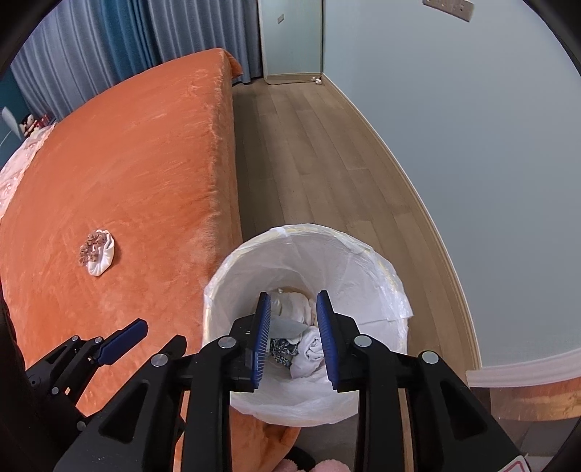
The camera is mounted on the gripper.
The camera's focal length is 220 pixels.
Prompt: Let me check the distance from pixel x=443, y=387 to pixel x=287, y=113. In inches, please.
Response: approximately 60.6 in

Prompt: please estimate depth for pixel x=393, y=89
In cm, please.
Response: approximately 82.3 cm

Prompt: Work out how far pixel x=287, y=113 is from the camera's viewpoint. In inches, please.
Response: approximately 51.1 in

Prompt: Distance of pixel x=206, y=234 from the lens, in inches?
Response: approximately 14.0 in

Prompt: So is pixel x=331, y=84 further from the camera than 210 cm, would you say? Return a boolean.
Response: false

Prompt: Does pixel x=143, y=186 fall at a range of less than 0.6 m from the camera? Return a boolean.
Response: true

